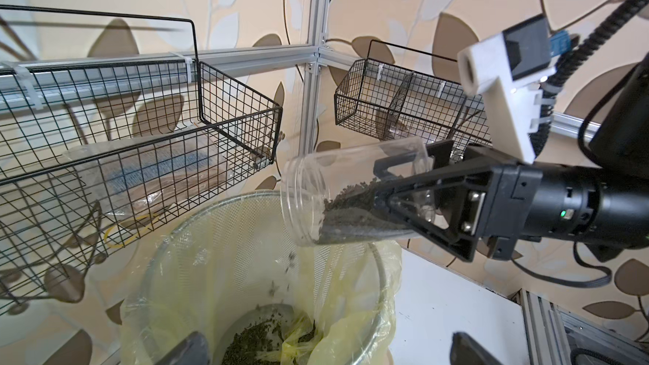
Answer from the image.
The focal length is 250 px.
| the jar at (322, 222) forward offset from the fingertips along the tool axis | 12.7 cm. |
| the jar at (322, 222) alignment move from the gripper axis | Left by 0.7 cm and down by 2.3 cm. |
